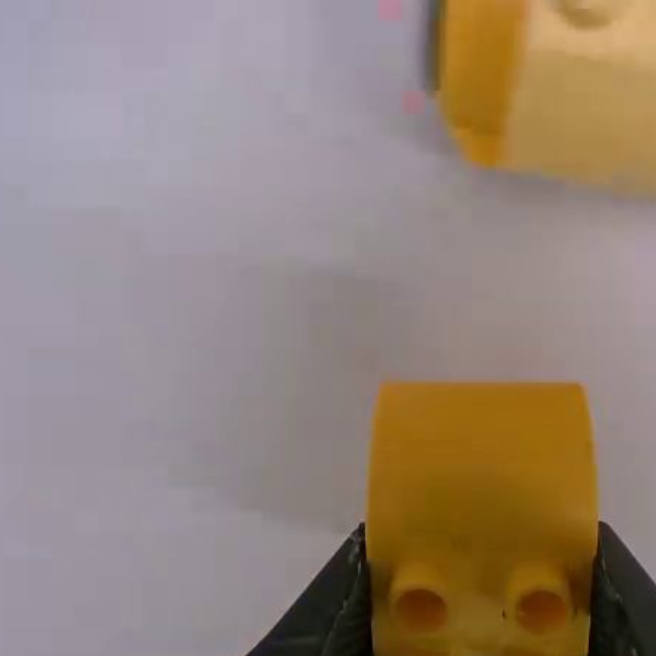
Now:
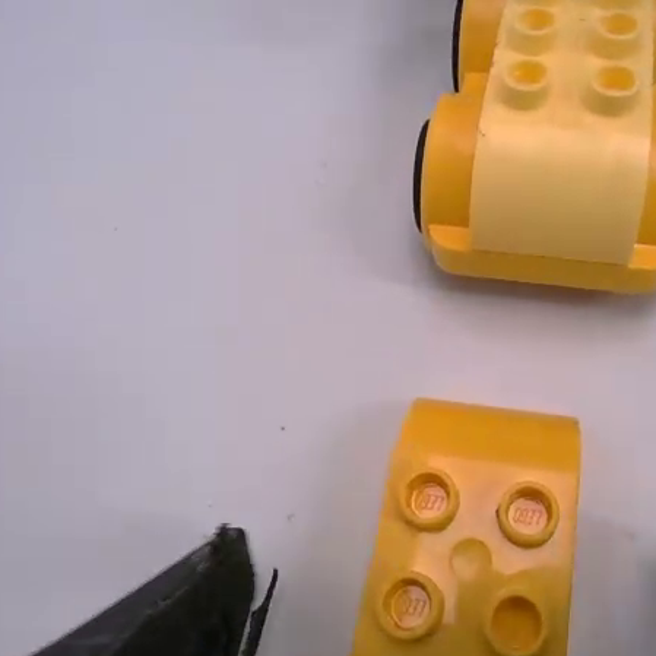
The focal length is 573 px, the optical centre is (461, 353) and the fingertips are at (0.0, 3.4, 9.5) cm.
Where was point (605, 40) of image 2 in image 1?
out of view
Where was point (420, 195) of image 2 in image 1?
[436, 70]
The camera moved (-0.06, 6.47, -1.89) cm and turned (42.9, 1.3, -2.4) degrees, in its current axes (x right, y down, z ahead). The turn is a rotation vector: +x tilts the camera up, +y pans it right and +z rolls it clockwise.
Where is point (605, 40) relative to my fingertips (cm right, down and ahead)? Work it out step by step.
In image 1: out of view, so can't triangulate
Depth ≈ 11.2 cm
Right of the camera = (x - centre x) * depth / focal length = (605 - 461) * 11.2 / 573 = 2.8 cm
Down from the camera = (y - centre y) * depth / focal length = (40 - 353) * 11.2 / 573 = -6.1 cm
Offset = (right, down, depth) - fingertips = (2.8, -6.1, 11.2) - (0.0, 3.4, 9.5) = (2.8, -9.5, 1.7) cm
Would closing now pinch that exact spot? no
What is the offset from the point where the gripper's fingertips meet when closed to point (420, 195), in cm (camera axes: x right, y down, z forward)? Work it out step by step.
In image 1: (436, 70)
Lens distortion: small
Without the rotation = (436, 70) rotated by (-42.9, -1.3, 2.4) degrees = (426, 523)
Parallax in y = 523 - 195 = 328 px
Pixels from centre = 523 - 353 = 170 px
Depth = (focal length * move down - pixels from centre * move ahead) / parallax = (573 * 6.47 - 170 * (-1.89)) / 328 = (3707.31 - (-321.3)) / 328 = 4028.61 / 328 = 12.3 cm
Right of the camera = (x - centre x) * depth / focal length = (420 - 461) * 12.3 / 573 = -0.9 cm
Down from the camera = (y - centre y) * depth / focal length = (195 - 353) * 12.3 / 573 = -3.4 cm
Offset = (right, down, depth) - fingertips = (-0.9, -3.4, 12.3) - (0.0, 3.4, 9.5) = (-0.9, -6.8, 2.8) cm
Would closing now pinch that exact spot? no
